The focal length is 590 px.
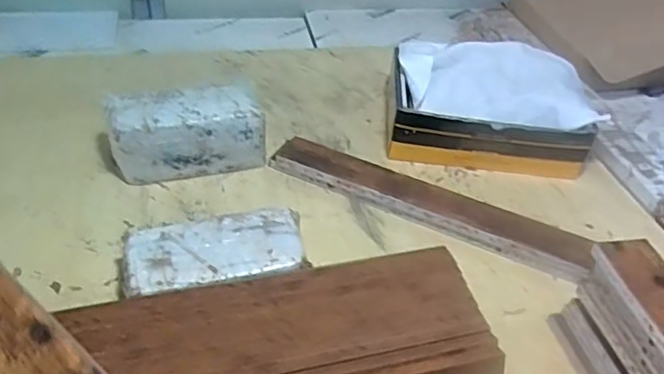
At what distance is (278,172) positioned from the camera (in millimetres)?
892

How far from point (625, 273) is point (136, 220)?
0.59 m

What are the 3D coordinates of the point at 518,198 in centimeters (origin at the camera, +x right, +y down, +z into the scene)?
(28.7, 1.8, 90.7)

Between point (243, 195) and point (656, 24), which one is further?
point (656, 24)

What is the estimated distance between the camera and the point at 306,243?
746mm

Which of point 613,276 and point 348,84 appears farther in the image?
point 348,84

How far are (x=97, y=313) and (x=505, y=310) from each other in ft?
1.56

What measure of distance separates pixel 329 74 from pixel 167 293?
62.0 cm

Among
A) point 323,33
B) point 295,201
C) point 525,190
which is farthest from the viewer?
point 323,33

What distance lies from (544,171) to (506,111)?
116mm

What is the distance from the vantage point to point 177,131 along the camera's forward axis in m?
0.80

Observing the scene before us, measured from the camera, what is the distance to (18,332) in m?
0.35

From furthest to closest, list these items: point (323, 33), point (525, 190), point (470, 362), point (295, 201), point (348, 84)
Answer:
point (323, 33) > point (348, 84) > point (525, 190) > point (295, 201) > point (470, 362)

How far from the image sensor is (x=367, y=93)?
109.3cm

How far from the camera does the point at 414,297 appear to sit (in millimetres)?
644

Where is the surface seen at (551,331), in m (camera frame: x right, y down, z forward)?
(0.260, 0.171, 0.701)

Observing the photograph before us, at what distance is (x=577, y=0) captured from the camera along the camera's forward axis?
1.26 metres

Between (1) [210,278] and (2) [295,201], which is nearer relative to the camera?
(1) [210,278]

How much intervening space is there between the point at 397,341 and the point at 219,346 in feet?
0.59

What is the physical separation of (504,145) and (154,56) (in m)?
0.67

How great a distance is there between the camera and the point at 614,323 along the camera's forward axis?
0.62 metres

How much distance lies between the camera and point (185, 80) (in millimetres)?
1042

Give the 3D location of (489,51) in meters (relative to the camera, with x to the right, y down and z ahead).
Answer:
(0.267, -0.230, 1.004)
